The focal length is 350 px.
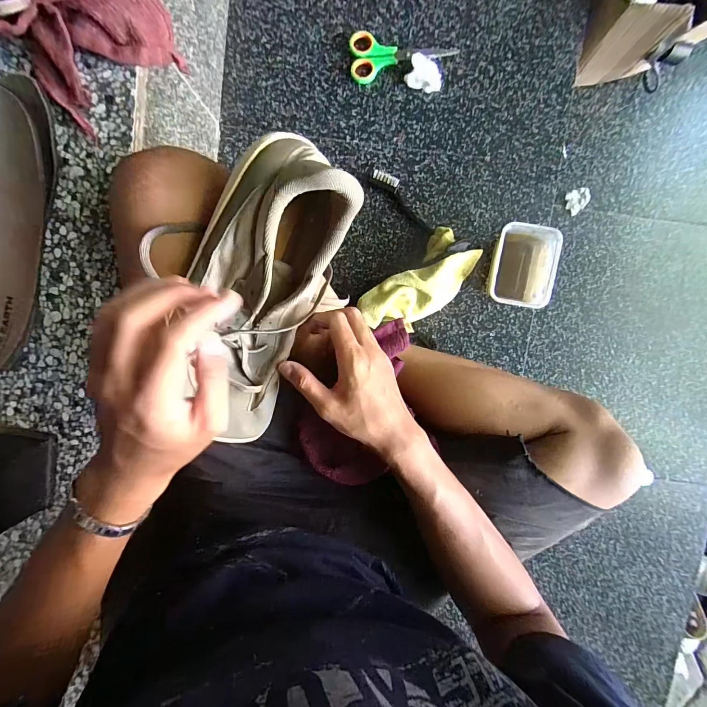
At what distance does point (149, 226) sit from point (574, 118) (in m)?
0.74

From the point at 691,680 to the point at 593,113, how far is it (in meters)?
1.37

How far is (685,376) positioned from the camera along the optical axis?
0.68 meters

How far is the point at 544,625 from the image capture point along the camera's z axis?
34.8cm

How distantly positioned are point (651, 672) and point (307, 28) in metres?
1.35

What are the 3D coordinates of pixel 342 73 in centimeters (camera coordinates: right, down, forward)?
(-1.6, -40.1, 50.2)

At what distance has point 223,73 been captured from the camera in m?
0.50

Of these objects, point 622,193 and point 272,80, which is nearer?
point 272,80

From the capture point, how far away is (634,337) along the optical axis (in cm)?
67.7

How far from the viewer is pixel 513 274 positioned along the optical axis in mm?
517

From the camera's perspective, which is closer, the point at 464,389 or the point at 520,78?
the point at 464,389

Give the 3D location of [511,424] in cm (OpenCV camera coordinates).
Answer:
(18.3, 8.2, 40.4)

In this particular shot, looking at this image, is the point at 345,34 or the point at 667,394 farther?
the point at 667,394

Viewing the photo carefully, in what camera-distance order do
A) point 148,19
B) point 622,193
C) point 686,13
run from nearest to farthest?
1. point 148,19
2. point 686,13
3. point 622,193

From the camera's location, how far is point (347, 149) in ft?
1.68

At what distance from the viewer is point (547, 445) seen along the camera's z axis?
40.7 cm

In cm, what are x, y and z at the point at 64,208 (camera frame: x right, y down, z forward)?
(-29.5, -14.8, 35.7)

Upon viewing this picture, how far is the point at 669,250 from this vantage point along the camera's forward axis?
2.187 ft

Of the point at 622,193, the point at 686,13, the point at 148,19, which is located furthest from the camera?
the point at 622,193

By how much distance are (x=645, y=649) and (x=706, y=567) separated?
9.90 inches

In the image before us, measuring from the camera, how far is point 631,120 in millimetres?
640

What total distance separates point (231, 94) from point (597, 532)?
1030 mm

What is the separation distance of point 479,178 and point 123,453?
54.4cm
